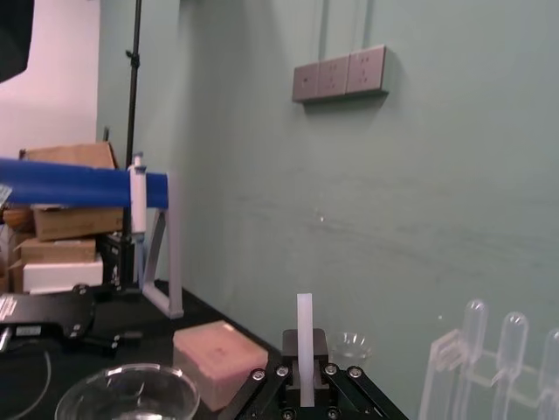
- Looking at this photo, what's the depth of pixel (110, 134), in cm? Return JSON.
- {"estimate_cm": 220.7}
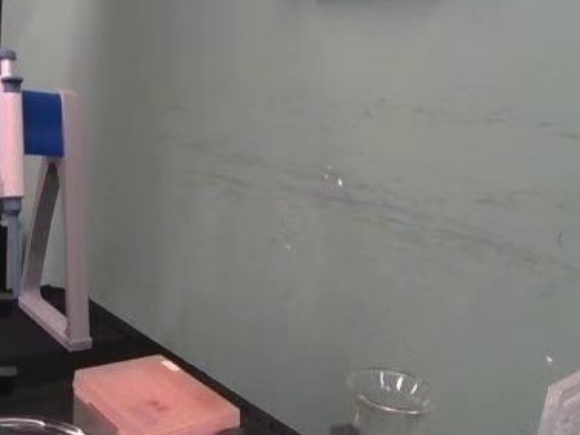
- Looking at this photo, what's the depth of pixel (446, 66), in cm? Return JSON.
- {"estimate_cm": 72.9}
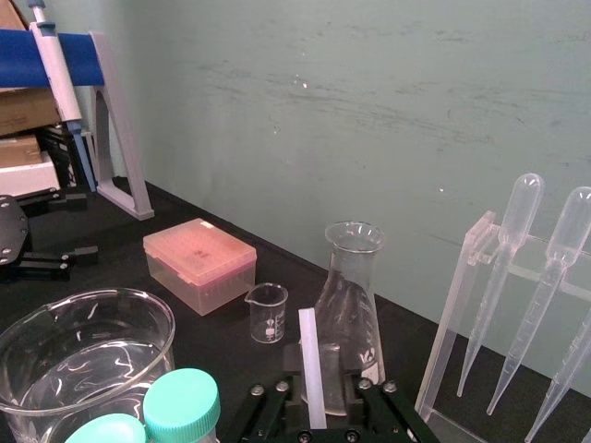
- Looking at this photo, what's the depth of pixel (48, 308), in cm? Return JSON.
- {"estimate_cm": 22.7}
